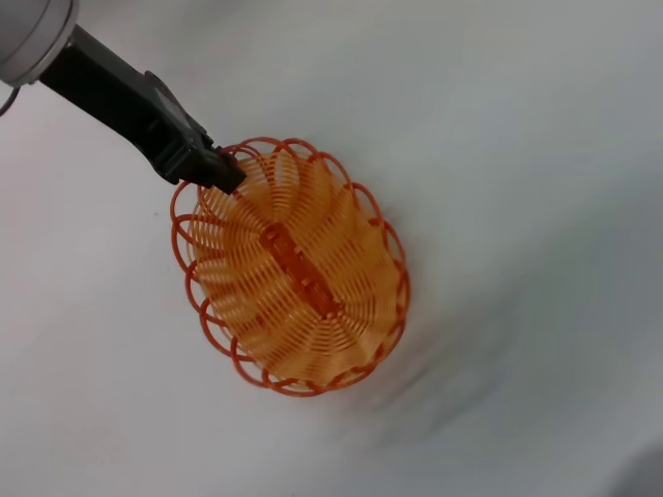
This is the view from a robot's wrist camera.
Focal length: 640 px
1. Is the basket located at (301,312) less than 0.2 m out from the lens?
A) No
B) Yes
A
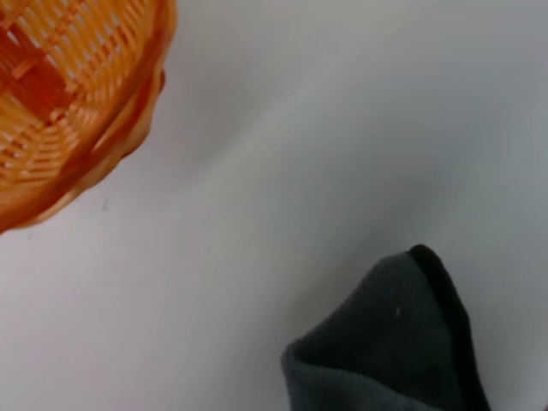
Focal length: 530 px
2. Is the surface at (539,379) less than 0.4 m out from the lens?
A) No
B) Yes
B
